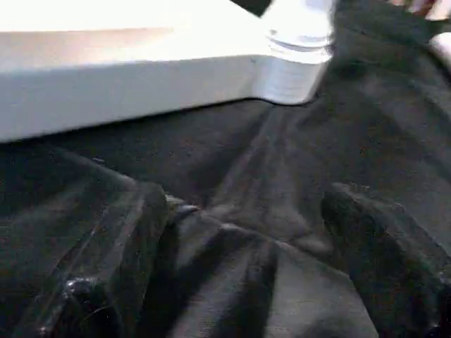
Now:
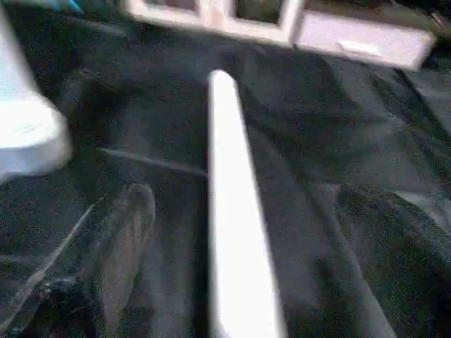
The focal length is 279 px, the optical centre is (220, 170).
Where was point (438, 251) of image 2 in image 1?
on the gripper
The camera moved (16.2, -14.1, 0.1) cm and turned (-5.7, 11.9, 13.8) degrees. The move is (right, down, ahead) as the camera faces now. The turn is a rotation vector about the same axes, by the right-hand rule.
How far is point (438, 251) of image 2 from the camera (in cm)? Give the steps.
Same point in image 1: it moves with the camera, so can't triangulate
Depth ≈ 6.0 cm
